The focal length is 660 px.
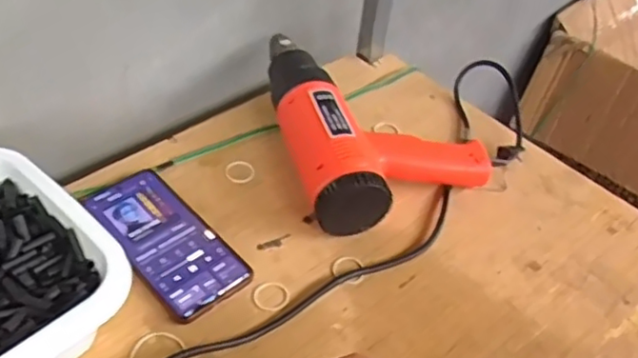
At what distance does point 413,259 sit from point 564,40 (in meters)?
0.995

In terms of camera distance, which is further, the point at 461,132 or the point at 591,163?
the point at 591,163

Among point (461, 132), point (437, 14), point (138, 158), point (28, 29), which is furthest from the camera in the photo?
point (437, 14)

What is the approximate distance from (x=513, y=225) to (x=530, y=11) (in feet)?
2.722

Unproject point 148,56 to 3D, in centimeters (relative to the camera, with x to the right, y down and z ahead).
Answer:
(-18.1, -13.0, 69.6)

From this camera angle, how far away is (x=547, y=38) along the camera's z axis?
57.09 inches

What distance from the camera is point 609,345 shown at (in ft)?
1.808

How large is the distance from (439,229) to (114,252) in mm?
302

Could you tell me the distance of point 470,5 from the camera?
45.23 inches

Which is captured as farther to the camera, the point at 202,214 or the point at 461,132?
the point at 461,132

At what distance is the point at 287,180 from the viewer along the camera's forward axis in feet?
2.157

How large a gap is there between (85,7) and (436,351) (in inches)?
17.70

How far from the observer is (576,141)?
4.581 ft

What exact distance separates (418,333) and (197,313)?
0.181m

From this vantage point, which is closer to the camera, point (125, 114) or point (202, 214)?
point (202, 214)

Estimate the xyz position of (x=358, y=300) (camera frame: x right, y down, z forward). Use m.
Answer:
(0.034, 0.104, 0.561)

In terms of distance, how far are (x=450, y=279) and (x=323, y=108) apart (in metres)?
0.201

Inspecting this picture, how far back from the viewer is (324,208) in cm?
58.0

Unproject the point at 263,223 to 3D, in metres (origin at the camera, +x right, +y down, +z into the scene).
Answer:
(-0.052, 0.042, 0.618)

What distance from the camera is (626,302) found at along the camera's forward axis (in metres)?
0.583

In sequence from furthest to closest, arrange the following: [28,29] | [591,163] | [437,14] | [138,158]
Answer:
[591,163] > [437,14] > [138,158] > [28,29]

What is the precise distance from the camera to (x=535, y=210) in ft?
2.152

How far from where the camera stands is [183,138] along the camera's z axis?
2.273ft
